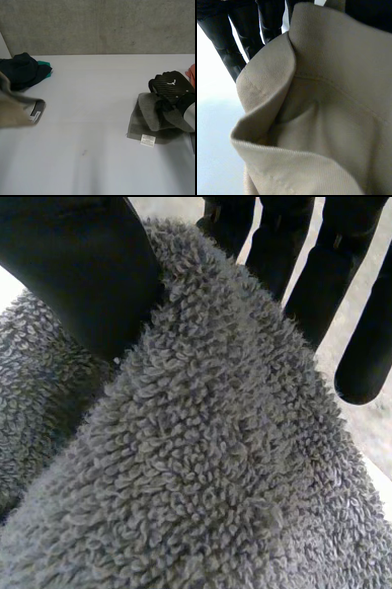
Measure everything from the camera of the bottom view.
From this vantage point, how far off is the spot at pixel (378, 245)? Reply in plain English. Measured from the camera, the spot at pixel (378, 245) is 60.7 centimetres away.
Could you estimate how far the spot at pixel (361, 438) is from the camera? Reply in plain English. Measured from the camera, the spot at pixel (361, 438) is 63.9 centimetres away.
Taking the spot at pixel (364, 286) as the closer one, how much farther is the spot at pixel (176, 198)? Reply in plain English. The depth gap between the spot at pixel (364, 286) and the farther spot at pixel (176, 198) is 21.4 centimetres.
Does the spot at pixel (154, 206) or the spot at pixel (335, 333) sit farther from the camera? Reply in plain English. In terms of distance to the camera, between the spot at pixel (154, 206) and the spot at pixel (335, 333) the larger belongs to the spot at pixel (154, 206).
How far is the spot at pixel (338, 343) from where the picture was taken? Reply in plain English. In camera coordinates, the spot at pixel (338, 343) has a depth of 65.4 centimetres.
